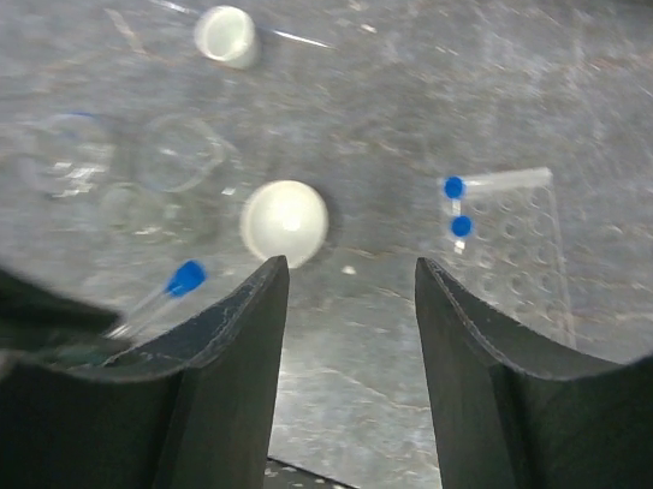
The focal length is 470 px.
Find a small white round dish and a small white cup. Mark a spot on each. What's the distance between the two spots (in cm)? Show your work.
Small white round dish: pixel (283, 221), depth ≈ 36.5 cm
Small white cup: pixel (227, 39), depth ≈ 39.2 cm
Offset in the image plane ≈ 16.0 cm
Depth offset = 39.2 - 36.5 = 2.7 cm
Distance = sqrt(offset in the image plane^2 + depth offset^2) = sqrt(16.0^2 + 2.7^2) = 16.2 cm
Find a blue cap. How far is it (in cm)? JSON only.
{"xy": [453, 188], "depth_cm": 28.0}
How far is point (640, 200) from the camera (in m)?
0.337
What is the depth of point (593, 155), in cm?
34.8
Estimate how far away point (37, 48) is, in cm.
45.6
